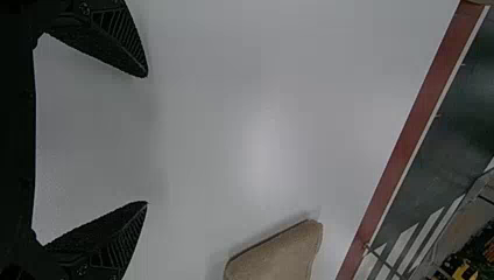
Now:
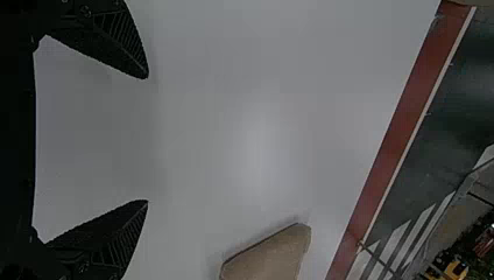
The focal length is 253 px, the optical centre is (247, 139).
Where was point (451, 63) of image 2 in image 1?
[463, 63]
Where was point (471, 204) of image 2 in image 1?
[481, 208]
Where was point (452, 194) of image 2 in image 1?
[462, 197]
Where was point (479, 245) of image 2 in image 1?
[489, 250]
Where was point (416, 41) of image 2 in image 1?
[434, 40]
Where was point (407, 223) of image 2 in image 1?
[415, 226]
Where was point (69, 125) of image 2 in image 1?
[66, 129]
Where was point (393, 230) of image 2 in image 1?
[400, 233]
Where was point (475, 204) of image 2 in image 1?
[485, 208]
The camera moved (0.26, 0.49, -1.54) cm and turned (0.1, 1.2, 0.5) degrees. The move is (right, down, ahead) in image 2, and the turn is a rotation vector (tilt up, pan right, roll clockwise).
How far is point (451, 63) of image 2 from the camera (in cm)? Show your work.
In image 1: (463, 63)
Lens distortion: small
With the camera's turn undone = (463, 63) rotated by (-0.1, -1.2, -0.5) degrees = (453, 63)
Shift in x = 453 - 451 = 2 px, too small to triangulate
Depth ≈ 237.7 cm
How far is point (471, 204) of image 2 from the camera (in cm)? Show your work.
In image 1: (481, 208)
Lens distortion: small
With the camera's turn undone = (481, 208) rotated by (-0.1, -1.2, -0.5) degrees = (472, 205)
Shift in x = 472 - 471 = 1 px, too small to triangulate
Depth ≈ 630.7 cm
